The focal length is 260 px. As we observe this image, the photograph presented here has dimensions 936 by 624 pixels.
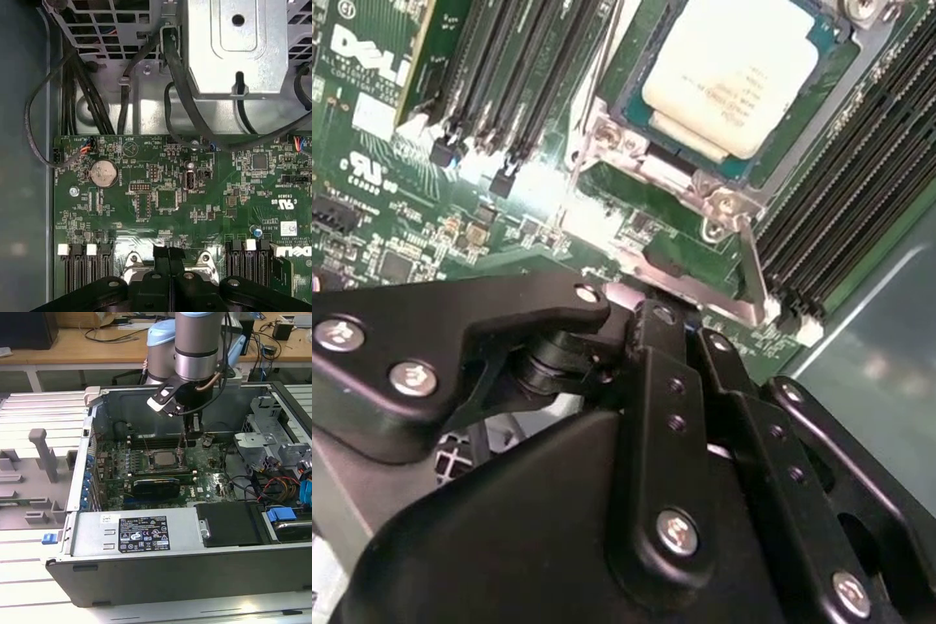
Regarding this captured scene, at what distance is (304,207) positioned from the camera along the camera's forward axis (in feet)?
0.673

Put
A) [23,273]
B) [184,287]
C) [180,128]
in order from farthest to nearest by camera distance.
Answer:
[180,128] → [23,273] → [184,287]

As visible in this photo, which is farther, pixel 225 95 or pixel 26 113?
pixel 26 113

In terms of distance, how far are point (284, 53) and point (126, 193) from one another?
0.140 m

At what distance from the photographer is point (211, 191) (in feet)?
0.670

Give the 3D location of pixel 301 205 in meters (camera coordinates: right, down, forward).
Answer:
(0.117, 0.040, 0.205)

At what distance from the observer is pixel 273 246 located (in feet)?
0.624

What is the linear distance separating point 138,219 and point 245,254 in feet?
0.285

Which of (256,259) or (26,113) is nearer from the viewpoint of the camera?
(26,113)

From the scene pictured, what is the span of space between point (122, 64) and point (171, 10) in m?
0.082

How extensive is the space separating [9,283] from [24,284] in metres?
0.019

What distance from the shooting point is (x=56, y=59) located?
8.05 inches

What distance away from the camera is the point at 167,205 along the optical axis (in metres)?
0.203

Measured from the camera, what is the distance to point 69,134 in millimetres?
218

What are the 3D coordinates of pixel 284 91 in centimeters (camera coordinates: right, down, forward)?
(11.1, -5.5, 22.3)

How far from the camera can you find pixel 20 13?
0.159 m

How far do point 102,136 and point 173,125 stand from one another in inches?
2.28

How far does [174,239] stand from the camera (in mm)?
202

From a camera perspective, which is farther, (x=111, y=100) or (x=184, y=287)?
(x=111, y=100)

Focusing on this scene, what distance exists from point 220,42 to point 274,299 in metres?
0.113

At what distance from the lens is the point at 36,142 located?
7.02 inches

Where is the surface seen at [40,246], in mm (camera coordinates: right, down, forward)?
(-84, 65, 184)

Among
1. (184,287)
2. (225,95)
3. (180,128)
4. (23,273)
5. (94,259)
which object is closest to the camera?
(184,287)
